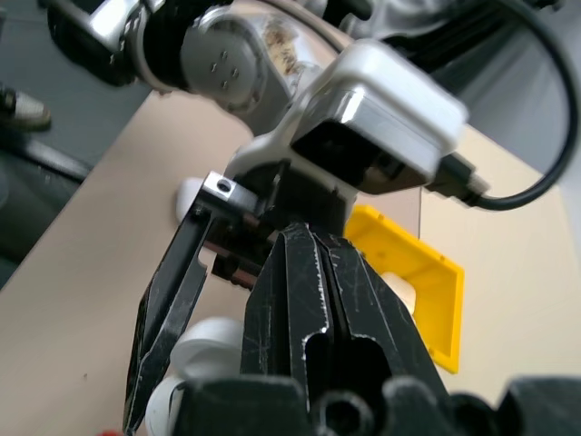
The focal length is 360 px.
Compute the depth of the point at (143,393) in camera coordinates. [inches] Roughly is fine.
4 inches
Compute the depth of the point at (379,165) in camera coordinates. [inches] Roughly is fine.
5 inches
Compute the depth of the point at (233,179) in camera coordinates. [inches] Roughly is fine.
6 inches
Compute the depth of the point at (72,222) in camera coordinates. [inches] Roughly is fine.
12 inches
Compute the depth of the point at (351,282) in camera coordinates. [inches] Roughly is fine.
3 inches
